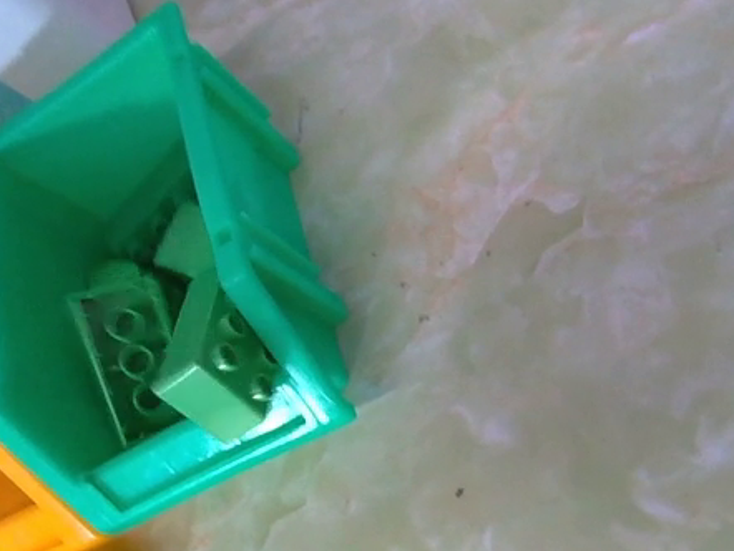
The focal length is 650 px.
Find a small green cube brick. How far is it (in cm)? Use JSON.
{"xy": [218, 370], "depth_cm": 20.2}
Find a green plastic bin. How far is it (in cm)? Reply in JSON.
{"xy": [151, 130], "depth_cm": 29.9}
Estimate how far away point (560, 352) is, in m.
0.24
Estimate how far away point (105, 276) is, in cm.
28.9
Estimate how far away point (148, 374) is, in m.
0.26
